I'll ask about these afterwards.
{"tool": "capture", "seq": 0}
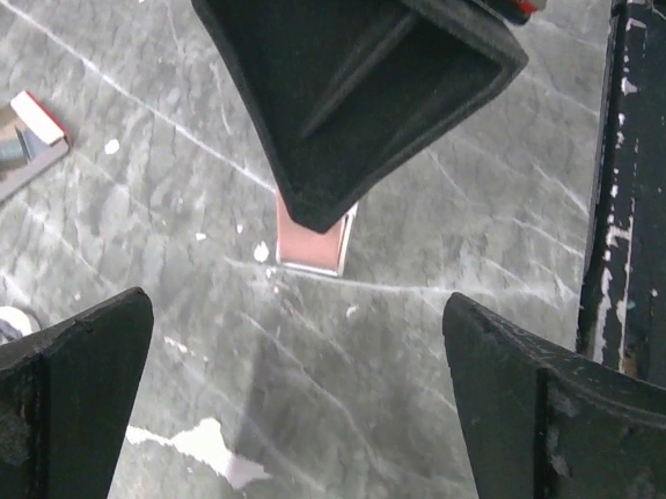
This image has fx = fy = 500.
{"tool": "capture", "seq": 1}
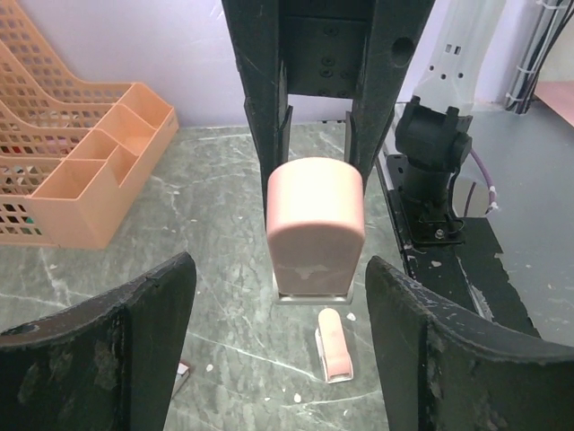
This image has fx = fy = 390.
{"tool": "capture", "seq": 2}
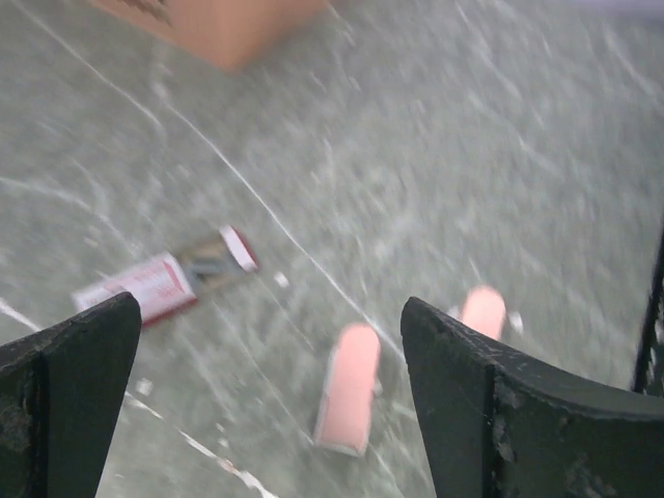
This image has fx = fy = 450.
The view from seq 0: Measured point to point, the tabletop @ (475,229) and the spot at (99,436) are 17 centimeters apart.
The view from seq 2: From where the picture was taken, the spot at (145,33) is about 46 centimeters away.
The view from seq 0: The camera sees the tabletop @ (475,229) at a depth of 22 centimeters.
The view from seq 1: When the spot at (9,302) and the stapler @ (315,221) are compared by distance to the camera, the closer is the stapler @ (315,221).
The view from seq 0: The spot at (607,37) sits 26 centimeters from the camera.
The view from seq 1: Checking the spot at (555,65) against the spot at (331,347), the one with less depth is the spot at (331,347).
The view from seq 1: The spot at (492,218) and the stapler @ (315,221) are 53 centimeters apart.
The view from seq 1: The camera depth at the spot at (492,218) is 53 centimeters.
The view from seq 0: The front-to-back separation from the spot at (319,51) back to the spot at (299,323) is 10 centimeters.
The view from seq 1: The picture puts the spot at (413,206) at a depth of 54 centimeters.
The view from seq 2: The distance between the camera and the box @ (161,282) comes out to 29 centimeters.
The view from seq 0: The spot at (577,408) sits 8 centimeters from the camera.
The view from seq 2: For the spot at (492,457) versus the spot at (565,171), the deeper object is the spot at (565,171).
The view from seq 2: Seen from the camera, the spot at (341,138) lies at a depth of 39 centimeters.
